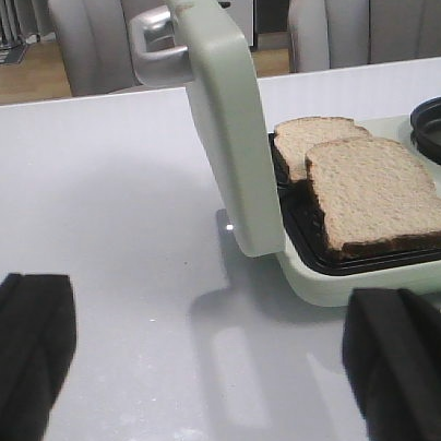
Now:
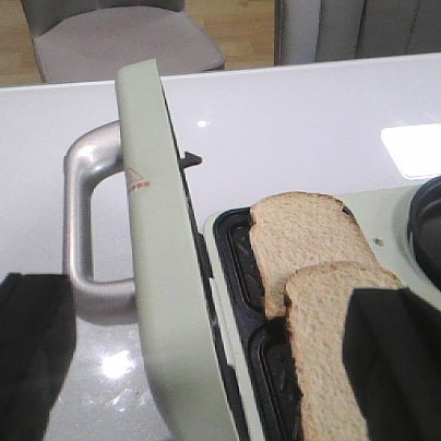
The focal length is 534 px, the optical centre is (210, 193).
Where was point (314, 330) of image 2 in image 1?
[332, 177]
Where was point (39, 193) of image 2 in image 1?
[94, 155]
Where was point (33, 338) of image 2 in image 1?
on the gripper
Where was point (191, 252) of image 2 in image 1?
[228, 15]
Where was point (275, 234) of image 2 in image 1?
[296, 140]
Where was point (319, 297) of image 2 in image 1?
[335, 158]
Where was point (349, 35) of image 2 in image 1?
hidden
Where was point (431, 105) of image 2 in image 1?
[429, 89]
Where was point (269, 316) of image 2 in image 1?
[294, 180]
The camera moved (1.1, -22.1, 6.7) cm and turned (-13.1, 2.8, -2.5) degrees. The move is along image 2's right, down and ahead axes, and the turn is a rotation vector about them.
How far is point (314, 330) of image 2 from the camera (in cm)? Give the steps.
Same point in image 1: (332, 177)
Lens distortion: small
Without the rotation = (332, 177) rotated by (13.1, -2.8, 2.5) degrees = (312, 58)
Disparity in y = 58 − 330 = -272 px
Pixels from centre = 58 − 193 = -135 px
Depth = (focal length × move down − pixels from centre × move ahead) ÷ disparity = (534 × (-22.1) − (-135) × 6.7) ÷ (-272) = (-11801.4 − (-904.5)) ÷ (-272) = -10896.9 ÷ (-272) = 40.1 cm
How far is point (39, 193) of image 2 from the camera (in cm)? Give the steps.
Same point in image 1: (94, 155)
Lens distortion: small
Without the rotation = (94, 155) rotated by (13.1, -2.8, 2.5) degrees = (65, 21)
Disparity in y = 21 − 193 = -172 px
Pixels from centre = 21 − 193 = -172 px
Depth = (focal length × move down − pixels from centre × move ahead) ÷ disparity = (534 × (-22.1) − (-172) × 6.7) ÷ (-172) = (-11801.4 − (-1152.4)) ÷ (-172) = -10649 ÷ (-172) = 61.9 cm
